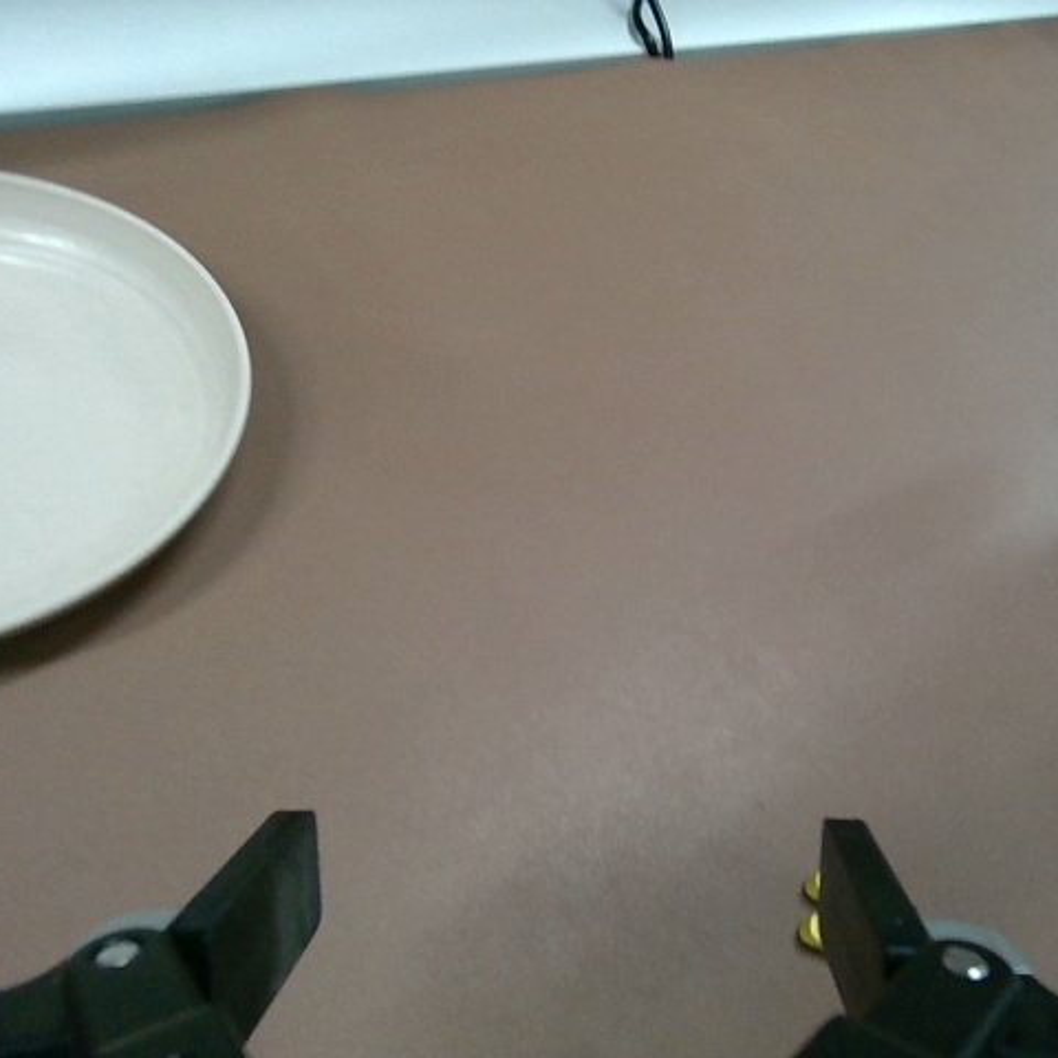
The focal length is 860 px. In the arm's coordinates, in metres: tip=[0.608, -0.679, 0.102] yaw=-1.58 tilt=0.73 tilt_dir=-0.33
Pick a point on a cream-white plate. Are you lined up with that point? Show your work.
Cream-white plate: pixel (80, 358)
Spot straight below the gripper: (494, 947)
Offset right in the picture ≈ -0.166 m
Offset up in the picture ≈ 0.187 m
Picture right, in the arm's axes = (cos(yaw), sin(yaw)) = (cos(-1.58), sin(-1.58)) = (-0.009, -1.000)
Picture up, in the arm's axes = (-sin(yaw), cos(yaw)) = (1.000, -0.009)
Move = offset right × picture right + offset up × picture up = -0.166 × (-0.009, -1.000) + 0.187 × (1.000, -0.009) = (0.188, 0.164) m
Target = tip + move = (0.608, -0.679) + (0.188, 0.164) = (0.796, -0.515) m
Distance to move = √(0.188² + 0.164²) = 0.249 m
Lined up (within 0.02 m)? 0.249 ≥ 0.02, so no
